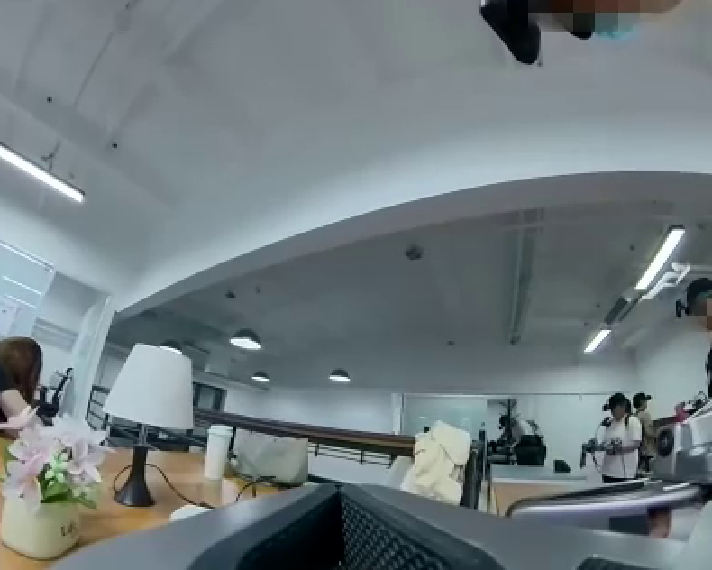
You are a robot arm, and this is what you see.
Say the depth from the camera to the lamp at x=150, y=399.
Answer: about 16.8 inches
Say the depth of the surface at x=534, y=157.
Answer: about 49.0 inches
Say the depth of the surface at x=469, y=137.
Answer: about 60.3 inches
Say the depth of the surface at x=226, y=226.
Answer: about 94.3 inches
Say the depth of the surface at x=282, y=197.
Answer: about 83.0 inches
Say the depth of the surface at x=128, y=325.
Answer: about 181.5 inches
